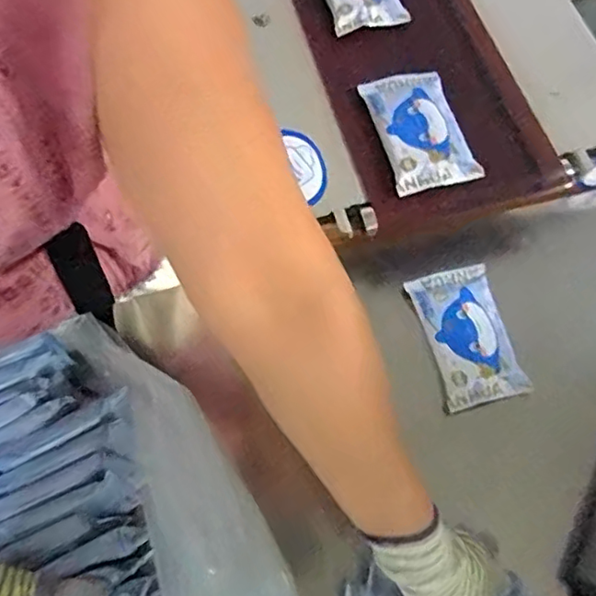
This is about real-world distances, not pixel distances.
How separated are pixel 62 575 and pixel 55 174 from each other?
32.0 cm

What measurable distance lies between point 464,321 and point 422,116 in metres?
0.212

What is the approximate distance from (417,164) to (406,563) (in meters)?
0.358

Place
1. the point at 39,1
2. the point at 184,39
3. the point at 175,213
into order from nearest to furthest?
the point at 39,1
the point at 184,39
the point at 175,213

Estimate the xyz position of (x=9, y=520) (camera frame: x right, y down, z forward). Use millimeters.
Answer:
(-231, 178, 472)

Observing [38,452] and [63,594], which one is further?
[38,452]

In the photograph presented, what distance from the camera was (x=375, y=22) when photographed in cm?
66.1

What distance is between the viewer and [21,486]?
1.586 ft

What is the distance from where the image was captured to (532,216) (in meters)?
0.714

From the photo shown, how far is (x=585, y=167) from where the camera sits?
59.7 centimetres

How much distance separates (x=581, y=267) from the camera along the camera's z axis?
2.262 ft

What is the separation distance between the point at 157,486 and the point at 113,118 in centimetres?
31.6

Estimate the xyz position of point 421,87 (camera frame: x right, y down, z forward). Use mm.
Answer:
(129, -219, 614)

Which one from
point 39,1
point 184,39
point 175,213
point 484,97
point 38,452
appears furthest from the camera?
point 484,97

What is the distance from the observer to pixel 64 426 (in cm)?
50.4

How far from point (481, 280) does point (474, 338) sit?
7.0cm

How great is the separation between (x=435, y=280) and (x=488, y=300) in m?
0.057

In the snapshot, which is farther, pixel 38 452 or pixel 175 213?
pixel 38 452

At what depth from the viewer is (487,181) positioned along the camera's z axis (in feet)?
1.955

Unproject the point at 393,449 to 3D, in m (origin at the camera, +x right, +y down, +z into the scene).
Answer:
(0.058, 0.091, 0.357)

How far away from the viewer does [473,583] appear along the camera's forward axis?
0.406 m

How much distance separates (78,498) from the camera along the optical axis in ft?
1.567

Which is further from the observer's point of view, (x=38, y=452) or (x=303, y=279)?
(x=38, y=452)
